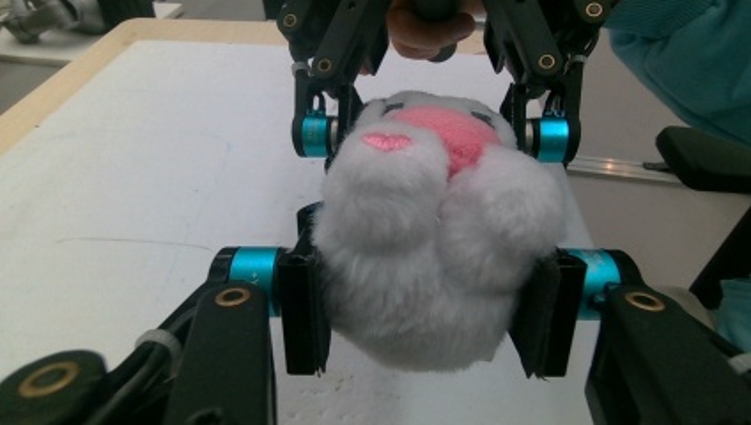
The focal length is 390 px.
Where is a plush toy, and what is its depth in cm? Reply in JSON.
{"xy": [440, 216], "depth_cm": 7.8}
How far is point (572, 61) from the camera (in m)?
0.13
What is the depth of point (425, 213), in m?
0.08
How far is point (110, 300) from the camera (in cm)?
25.0
